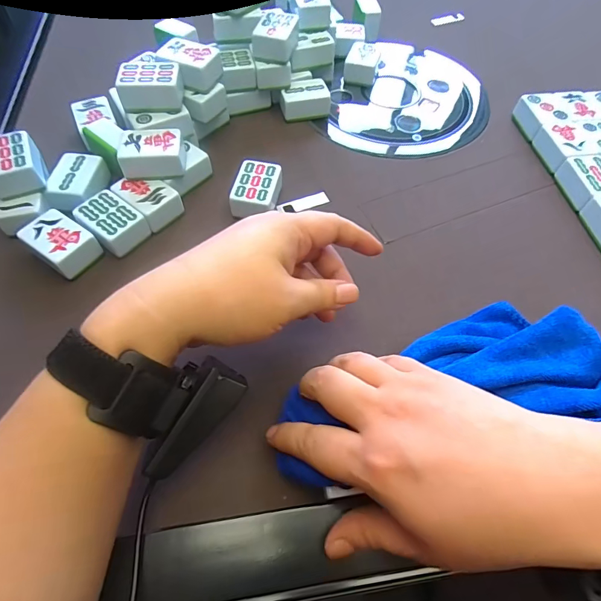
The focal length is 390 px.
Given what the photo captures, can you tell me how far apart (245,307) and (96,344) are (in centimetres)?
7.1

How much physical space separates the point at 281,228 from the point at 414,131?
299mm

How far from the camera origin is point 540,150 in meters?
0.411

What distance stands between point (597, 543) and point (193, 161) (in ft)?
1.244

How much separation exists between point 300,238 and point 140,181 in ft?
0.654

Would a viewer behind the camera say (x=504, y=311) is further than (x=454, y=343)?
Yes

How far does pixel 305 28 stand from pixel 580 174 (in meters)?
0.326

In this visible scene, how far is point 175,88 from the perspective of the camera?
343mm

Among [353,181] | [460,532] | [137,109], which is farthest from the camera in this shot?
[353,181]

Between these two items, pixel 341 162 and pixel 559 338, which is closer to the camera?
pixel 559 338

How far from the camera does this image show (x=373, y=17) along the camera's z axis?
508 mm

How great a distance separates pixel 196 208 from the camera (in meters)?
0.374

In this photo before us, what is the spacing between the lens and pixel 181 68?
35.9cm

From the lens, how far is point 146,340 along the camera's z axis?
18.4cm

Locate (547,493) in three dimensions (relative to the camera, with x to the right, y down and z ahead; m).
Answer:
(0.102, 0.080, 0.160)

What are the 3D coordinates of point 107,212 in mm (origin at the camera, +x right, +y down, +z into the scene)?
(-165, -75, 330)

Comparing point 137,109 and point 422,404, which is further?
point 137,109

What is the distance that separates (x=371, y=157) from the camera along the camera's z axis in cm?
40.9

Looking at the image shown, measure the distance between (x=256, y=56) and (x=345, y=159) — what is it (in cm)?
14.0

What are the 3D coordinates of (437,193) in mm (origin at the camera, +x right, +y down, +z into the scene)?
(137, -107, 386)

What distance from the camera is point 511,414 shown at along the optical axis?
18.5cm

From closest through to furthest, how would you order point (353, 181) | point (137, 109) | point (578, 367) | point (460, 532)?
point (460, 532), point (578, 367), point (137, 109), point (353, 181)

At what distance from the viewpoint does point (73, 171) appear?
354 millimetres
